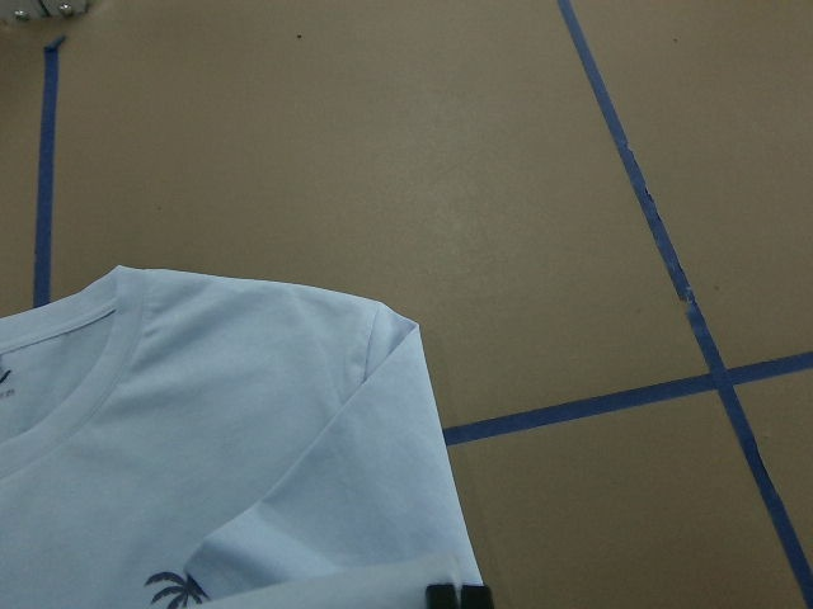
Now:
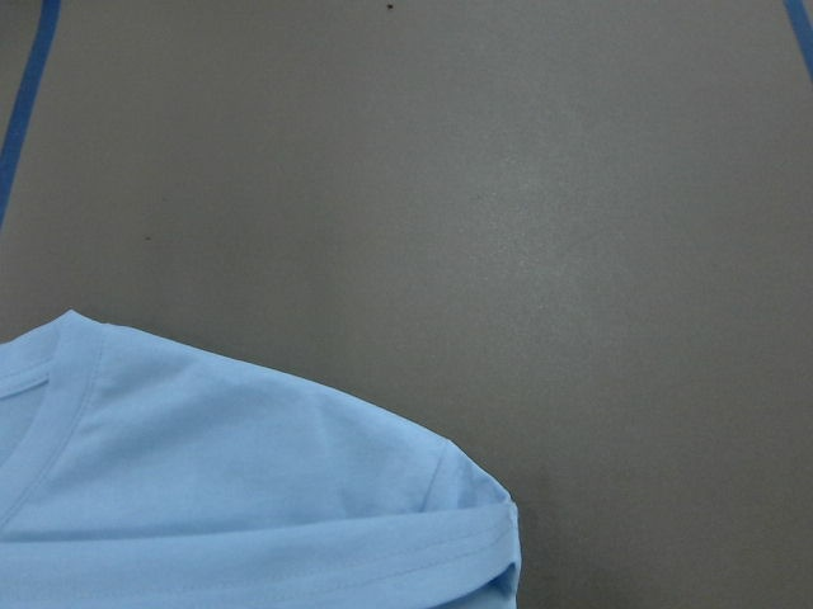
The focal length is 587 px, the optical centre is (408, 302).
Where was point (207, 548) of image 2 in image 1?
[243, 386]
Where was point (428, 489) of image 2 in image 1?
[372, 329]
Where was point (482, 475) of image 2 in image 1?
[403, 316]
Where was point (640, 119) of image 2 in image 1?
[474, 93]
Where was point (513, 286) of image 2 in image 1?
[407, 207]
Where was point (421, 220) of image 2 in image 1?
[341, 175]
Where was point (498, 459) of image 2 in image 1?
[412, 308]
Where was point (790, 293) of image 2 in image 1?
[575, 186]
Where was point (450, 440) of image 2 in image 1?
[379, 301]
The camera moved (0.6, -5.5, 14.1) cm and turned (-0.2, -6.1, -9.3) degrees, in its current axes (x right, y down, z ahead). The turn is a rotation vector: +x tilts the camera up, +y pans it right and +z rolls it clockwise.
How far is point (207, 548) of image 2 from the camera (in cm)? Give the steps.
In image 1: (243, 386)
Lens distortion: small
With the camera's turn undone = (243, 386) rotated by (0.2, 6.1, 9.3) degrees = (298, 360)
Shift in y = 360 − 548 = -188 px
Pixels from centre = 360 − 302 = 58 px
Depth = (focal length × move down − pixels from centre × move ahead) / shift = (587 × (-5.5) − 58 × 14.1) / (-188) = (-3228.5 − 817.8) / (-188) = -4046.3 / (-188) = 21.5 cm
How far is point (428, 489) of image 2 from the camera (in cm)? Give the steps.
In image 1: (372, 329)
Lens distortion: small
With the camera's turn undone = (372, 329) rotated by (0.2, 6.1, 9.3) degrees = (431, 326)
Shift in y = 326 − 489 = -163 px
Pixels from centre = 326 − 302 = 24 px
Depth = (focal length × move down − pixels from centre × move ahead) / shift = (587 × (-5.5) − 24 × 14.1) / (-163) = (-3228.5 − 338.4) / (-163) = -3566.9 / (-163) = 21.9 cm
